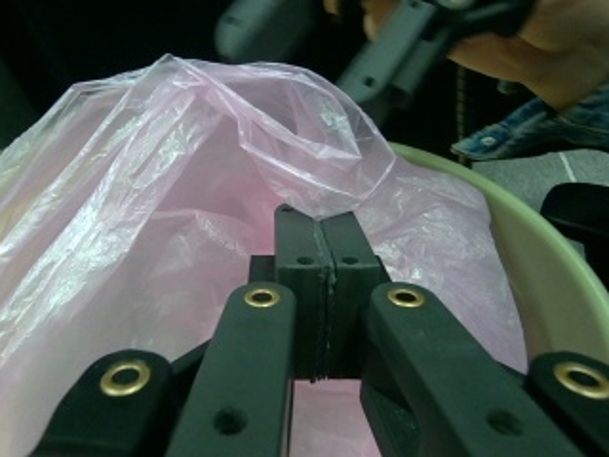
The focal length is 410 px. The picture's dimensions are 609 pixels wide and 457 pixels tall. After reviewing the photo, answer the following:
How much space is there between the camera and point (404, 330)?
6.7 centimetres

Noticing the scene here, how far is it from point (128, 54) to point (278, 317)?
4.331 feet

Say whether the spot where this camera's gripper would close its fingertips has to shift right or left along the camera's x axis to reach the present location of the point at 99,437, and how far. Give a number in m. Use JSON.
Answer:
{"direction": "left", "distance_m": 0.026}

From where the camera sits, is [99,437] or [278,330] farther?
[278,330]

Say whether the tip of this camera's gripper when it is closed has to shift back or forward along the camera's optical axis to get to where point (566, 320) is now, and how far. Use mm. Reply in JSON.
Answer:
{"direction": "forward", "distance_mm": 43}

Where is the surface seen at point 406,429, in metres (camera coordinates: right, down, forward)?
(0.016, 0.033, 0.068)

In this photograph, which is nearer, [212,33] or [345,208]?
[345,208]

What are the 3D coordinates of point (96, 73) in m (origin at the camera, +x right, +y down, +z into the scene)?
(-0.648, -0.483, 1.231)

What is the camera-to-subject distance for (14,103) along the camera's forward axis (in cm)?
128.1

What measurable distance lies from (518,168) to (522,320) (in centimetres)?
138.4

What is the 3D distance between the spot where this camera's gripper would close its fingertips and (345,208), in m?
0.016

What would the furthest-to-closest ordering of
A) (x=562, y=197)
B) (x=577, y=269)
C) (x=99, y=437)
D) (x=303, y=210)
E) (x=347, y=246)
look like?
(x=562, y=197) → (x=577, y=269) → (x=303, y=210) → (x=347, y=246) → (x=99, y=437)

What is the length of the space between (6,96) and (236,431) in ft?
5.247

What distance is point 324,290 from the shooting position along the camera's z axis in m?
0.086

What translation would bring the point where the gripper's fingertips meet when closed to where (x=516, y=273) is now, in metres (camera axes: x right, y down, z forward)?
(0.087, 0.013, 0.069)

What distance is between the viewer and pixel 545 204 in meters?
0.473

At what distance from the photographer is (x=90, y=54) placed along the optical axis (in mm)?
1182

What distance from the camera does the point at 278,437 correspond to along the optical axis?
4.8 cm

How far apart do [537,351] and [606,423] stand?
135 millimetres

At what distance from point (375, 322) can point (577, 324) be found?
0.373ft

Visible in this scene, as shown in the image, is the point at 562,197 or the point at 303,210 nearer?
the point at 303,210

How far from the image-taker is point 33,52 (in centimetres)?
121.9

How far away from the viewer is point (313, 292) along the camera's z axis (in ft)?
0.279

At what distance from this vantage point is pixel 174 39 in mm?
1112

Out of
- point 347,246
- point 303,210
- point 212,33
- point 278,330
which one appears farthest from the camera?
point 212,33

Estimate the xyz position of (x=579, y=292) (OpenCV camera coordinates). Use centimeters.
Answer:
(9.6, 2.2, 15.0)

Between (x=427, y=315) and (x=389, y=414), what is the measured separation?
0.062ft
